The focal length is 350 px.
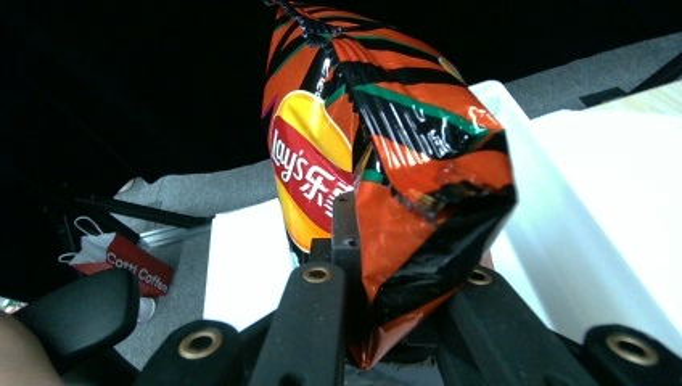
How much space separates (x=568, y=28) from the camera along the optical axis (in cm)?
93.4

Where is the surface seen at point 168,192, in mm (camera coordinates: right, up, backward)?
(-727, 2, -1470)

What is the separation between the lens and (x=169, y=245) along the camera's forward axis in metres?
1.309

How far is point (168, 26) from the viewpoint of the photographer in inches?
32.77

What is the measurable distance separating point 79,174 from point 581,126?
1.378m

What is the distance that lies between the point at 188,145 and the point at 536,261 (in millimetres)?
1103

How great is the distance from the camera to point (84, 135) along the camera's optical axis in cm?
111.3

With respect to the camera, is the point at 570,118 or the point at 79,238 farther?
the point at 79,238

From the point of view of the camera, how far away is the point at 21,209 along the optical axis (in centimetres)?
102.7

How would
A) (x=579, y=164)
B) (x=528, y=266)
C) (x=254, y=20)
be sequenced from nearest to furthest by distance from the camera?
(x=528, y=266), (x=579, y=164), (x=254, y=20)

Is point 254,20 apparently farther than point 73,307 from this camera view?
Yes

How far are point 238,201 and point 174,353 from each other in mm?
1328

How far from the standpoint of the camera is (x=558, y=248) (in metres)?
0.261

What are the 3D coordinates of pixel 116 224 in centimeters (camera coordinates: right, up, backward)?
(-78.5, -11.1, -121.8)

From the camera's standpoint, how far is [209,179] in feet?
4.772

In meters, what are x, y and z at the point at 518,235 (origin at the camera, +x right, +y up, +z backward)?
(0.150, -0.036, -0.293)

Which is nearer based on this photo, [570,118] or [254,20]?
[570,118]

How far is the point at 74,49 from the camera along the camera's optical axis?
34.37 inches

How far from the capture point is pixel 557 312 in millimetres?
253

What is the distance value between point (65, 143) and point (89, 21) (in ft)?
1.576

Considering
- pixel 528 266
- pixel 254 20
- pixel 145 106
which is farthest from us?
pixel 145 106

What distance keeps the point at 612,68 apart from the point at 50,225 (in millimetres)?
2077

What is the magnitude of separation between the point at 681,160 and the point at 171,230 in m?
1.398
